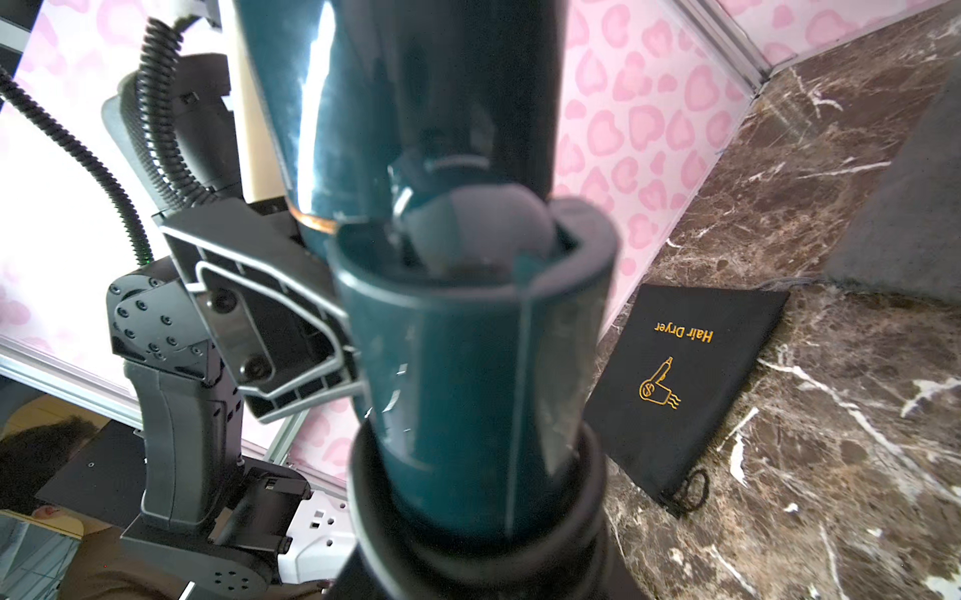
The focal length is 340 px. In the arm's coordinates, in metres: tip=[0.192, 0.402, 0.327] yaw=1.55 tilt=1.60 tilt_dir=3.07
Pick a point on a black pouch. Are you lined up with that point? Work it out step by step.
Black pouch: pixel (695, 334)
Where the gripper would land if lowered vertically: below the picture
Error right in the picture ≈ 0.050 m
Error up in the picture ≈ 0.313 m
Picture right, in the arm's axes = (cos(yaw), sin(yaw)) = (cos(1.55), sin(1.55)) = (0.021, 1.000)
Picture up, in the arm's axes = (-sin(yaw), cos(yaw)) = (-1.000, 0.021)
Move = error right * picture right + error up * picture up = 0.050 * (0.021, 1.000) + 0.313 * (-1.000, 0.021) = (-0.312, 0.057) m
New position = tip + move = (0.192, 0.402) + (-0.312, 0.057) = (-0.120, 0.459) m
Length of the move = sqrt((-0.312)^2 + 0.057^2) = 0.317 m
Lined up (within 0.02 m)? 0.317 >= 0.02, so no
